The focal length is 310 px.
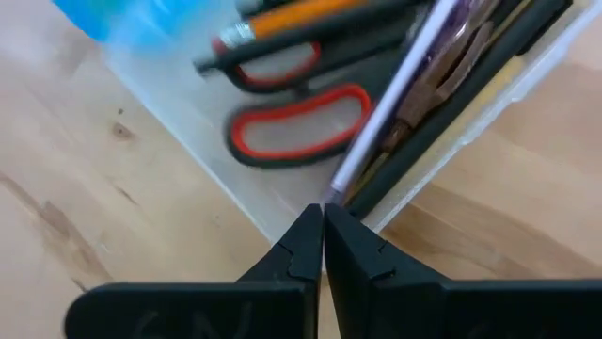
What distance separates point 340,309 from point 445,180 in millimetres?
80

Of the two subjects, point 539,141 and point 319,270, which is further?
point 539,141

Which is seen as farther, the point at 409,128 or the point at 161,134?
the point at 161,134

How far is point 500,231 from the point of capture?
4.91 inches

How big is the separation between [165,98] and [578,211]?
0.696 feet

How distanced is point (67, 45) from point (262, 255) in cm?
21.7

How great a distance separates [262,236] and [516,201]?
11.3 centimetres

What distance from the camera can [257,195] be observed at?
157 mm

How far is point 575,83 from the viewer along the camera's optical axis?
13.0cm

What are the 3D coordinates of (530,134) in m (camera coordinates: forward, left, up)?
(0.130, -0.099, 0.015)

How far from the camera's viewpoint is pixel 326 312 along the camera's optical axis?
135mm

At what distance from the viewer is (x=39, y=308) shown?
17.6cm

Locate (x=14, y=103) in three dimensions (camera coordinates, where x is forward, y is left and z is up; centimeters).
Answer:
(22.4, 21.1, 4.9)

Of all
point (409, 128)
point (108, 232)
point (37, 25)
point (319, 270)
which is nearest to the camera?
point (319, 270)

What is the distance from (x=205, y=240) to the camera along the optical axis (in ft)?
0.519

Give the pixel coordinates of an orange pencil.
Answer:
(301, 14)

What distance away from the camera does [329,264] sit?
9.3cm

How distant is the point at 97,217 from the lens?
18.0cm
